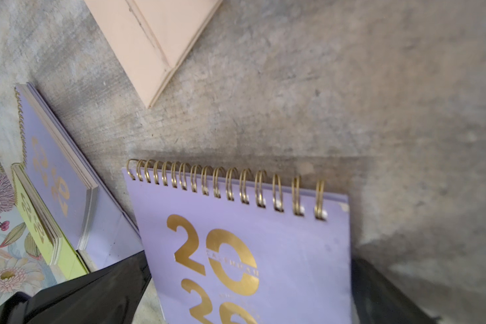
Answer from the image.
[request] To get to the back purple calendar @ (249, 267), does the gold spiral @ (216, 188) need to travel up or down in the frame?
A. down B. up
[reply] A
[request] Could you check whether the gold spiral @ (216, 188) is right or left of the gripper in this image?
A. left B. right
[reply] A
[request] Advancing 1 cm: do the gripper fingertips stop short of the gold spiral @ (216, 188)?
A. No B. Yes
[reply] B
